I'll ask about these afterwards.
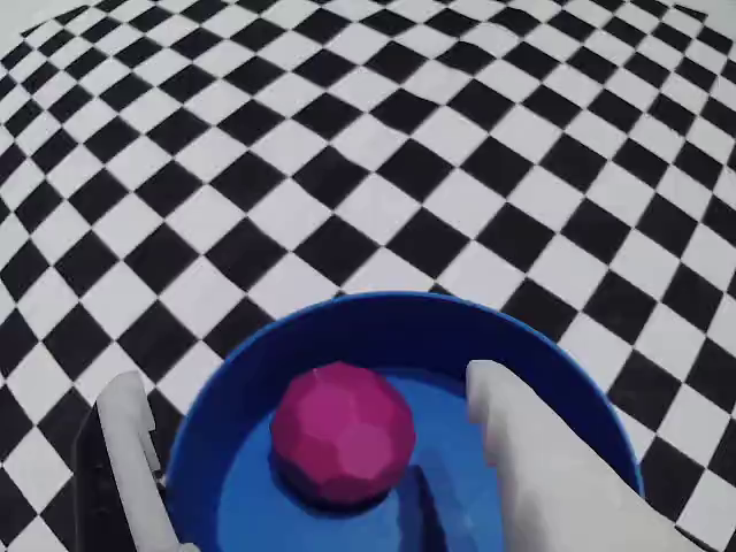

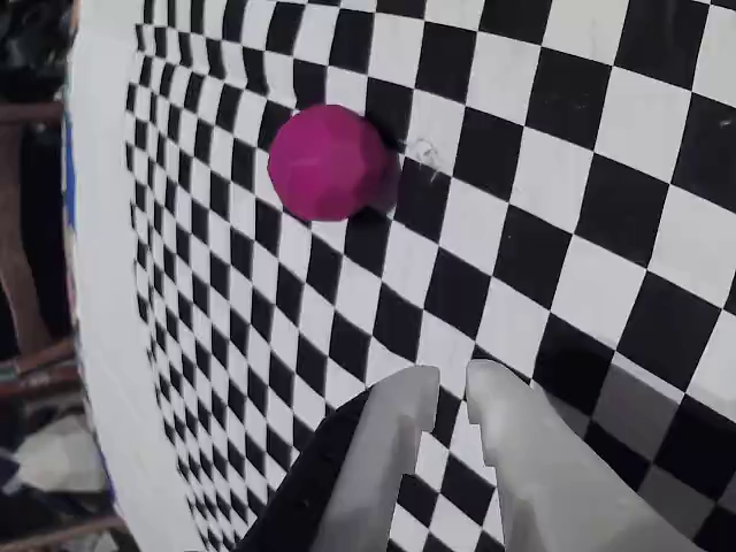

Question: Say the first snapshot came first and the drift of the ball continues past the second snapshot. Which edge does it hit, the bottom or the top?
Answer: the top

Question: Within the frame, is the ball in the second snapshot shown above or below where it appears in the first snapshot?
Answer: above

